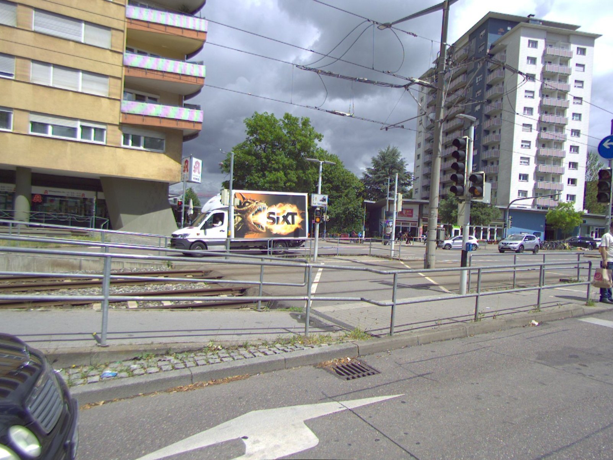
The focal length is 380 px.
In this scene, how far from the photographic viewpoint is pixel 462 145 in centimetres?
903

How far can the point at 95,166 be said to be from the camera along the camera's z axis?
74.8 ft

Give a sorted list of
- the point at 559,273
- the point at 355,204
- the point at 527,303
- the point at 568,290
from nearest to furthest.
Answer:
the point at 527,303
the point at 568,290
the point at 559,273
the point at 355,204

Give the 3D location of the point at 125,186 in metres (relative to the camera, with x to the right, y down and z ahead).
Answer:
(-11.82, -2.73, 24.67)

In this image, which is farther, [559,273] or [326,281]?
[559,273]

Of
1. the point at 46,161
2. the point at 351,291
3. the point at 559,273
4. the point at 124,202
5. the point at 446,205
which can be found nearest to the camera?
the point at 351,291

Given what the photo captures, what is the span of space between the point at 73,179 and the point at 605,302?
94.8 ft

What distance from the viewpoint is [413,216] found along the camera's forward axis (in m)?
60.1

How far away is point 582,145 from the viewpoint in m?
66.9

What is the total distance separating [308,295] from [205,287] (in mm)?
2515

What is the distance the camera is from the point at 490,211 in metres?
51.6

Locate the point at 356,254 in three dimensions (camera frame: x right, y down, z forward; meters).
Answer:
(2.44, 1.15, 18.39)

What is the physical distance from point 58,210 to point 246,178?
13588 millimetres

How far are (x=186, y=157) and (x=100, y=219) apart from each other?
8158 millimetres

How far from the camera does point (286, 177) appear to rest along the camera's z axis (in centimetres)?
3036

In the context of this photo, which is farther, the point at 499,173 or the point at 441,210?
the point at 499,173

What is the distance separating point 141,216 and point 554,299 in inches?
930

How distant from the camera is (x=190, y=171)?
2432 cm

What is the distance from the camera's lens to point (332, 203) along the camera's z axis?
62867mm

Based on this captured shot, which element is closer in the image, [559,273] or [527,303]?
[527,303]

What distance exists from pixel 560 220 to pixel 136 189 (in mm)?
49085

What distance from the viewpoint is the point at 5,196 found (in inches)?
951

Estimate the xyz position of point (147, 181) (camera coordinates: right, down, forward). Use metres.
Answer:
(-10.62, -3.11, 25.28)
